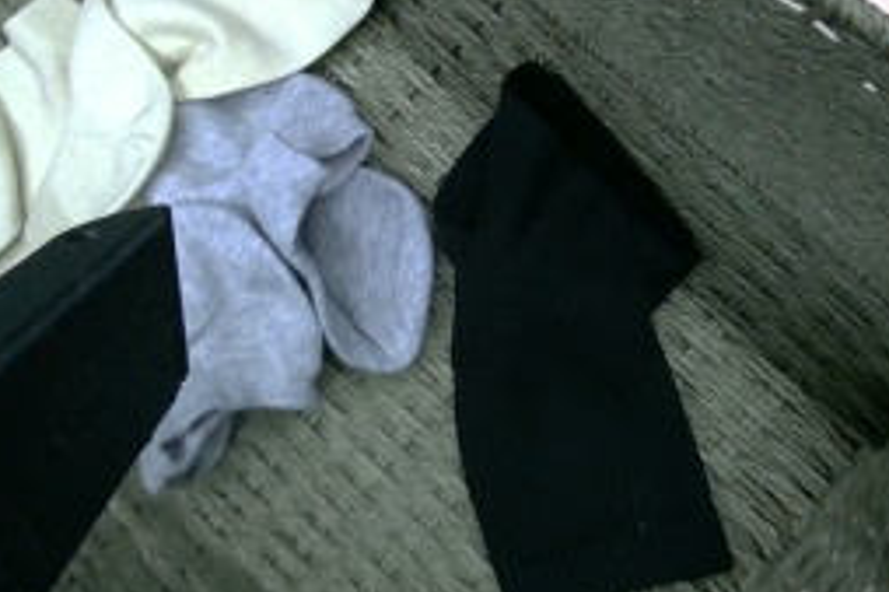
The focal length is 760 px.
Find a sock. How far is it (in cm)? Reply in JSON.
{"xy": [281, 274], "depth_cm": 22.5}
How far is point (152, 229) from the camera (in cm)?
8.3
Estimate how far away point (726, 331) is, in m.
0.247
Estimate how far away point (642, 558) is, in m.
0.232
